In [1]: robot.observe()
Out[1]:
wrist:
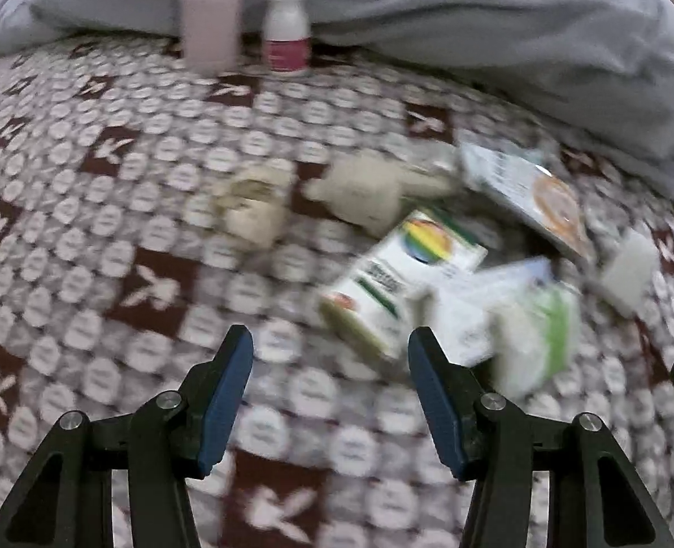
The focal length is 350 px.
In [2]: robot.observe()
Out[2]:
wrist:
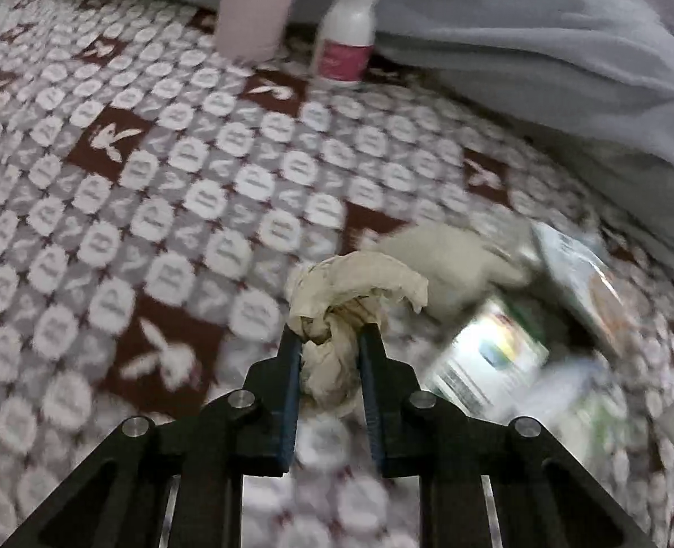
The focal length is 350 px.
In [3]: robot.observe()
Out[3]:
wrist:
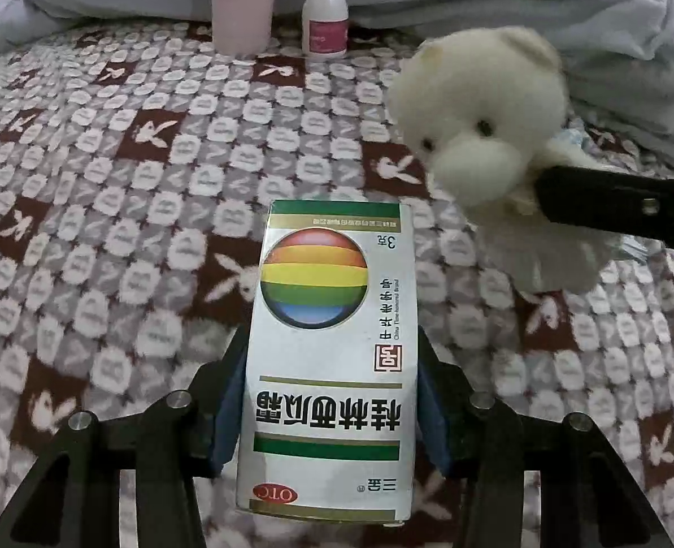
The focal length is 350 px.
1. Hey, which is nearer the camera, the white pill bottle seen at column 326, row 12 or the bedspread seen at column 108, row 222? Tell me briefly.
The bedspread is the nearer one.
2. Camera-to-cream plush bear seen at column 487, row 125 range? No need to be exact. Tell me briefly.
0.08 metres.
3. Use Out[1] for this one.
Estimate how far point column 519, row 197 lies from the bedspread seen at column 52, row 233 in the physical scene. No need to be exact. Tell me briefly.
Looks like 0.36 metres.
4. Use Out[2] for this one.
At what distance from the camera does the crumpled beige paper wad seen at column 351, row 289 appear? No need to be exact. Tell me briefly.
Roughly 0.11 metres.
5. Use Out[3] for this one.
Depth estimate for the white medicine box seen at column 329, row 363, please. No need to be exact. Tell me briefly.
Close to 0.10 metres.
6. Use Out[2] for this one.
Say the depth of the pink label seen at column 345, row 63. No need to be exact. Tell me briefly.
Close to 0.27 metres.
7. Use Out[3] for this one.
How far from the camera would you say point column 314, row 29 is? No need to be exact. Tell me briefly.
About 0.29 metres.
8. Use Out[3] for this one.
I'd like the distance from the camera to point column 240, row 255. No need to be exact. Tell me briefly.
Estimated at 0.20 metres.
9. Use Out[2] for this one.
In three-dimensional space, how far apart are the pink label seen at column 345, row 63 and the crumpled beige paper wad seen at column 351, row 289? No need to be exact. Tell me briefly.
Estimated: 0.25 metres.
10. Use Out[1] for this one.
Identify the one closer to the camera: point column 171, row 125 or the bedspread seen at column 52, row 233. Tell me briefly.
Closer: the bedspread seen at column 52, row 233
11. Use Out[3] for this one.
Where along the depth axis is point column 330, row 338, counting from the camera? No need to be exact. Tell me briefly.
It's 0.10 metres away.
